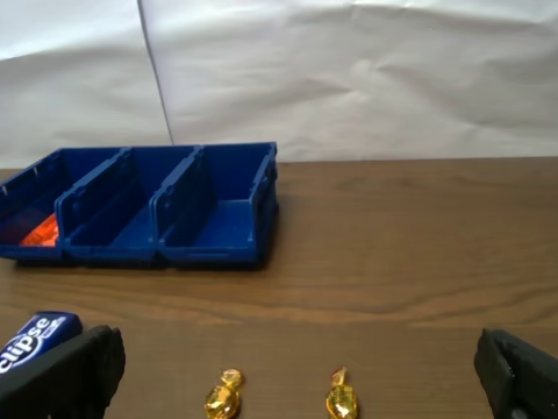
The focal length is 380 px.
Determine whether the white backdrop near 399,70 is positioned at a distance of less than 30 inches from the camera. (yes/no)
yes
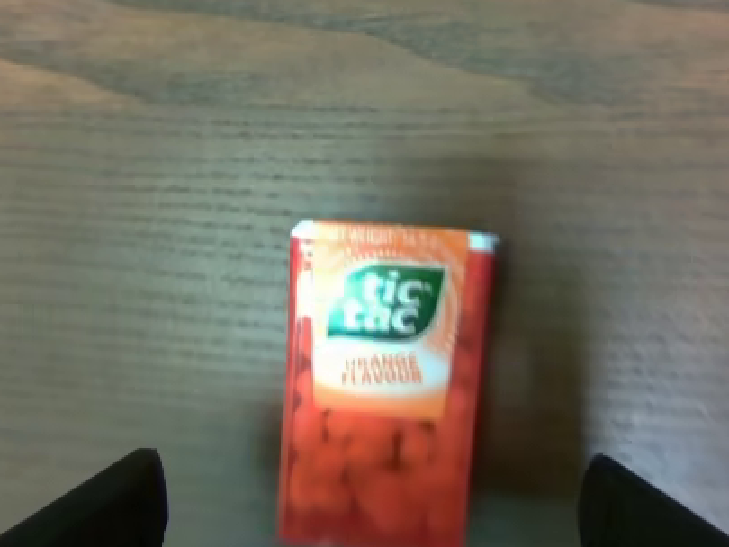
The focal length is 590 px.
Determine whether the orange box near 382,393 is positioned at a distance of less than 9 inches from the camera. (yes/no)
yes
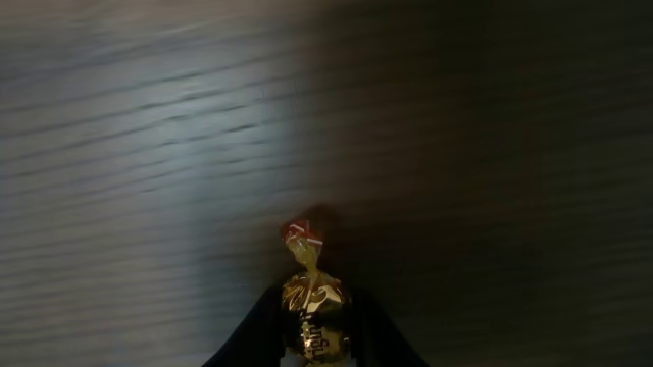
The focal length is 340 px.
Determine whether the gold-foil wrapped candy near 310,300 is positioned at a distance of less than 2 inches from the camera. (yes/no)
no
